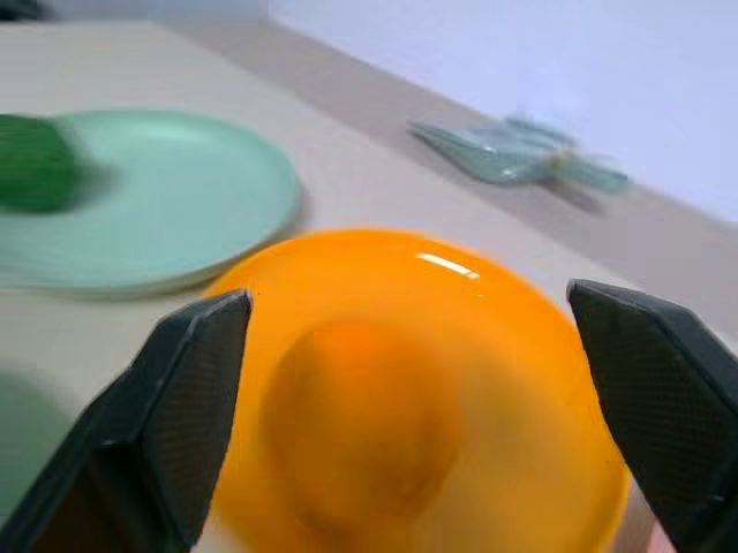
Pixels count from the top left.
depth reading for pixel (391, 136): 17.7 in
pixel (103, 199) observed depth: 10.9 in
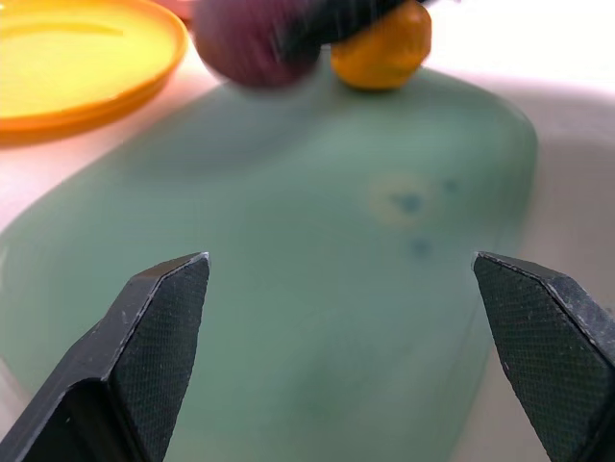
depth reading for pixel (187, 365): 3.2 in
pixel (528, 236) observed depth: 7.4 in
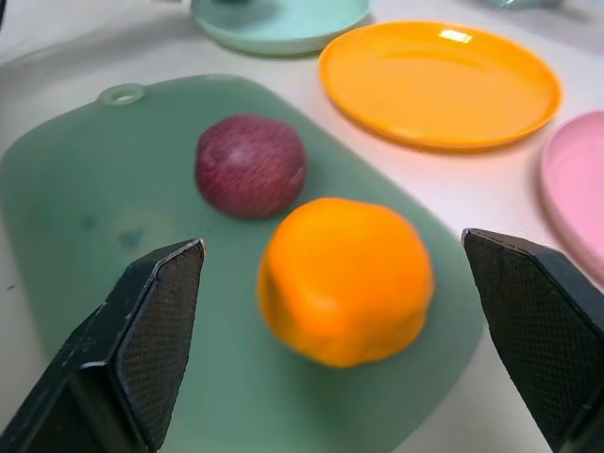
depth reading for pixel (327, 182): 10.2 in
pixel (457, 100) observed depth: 12.8 in
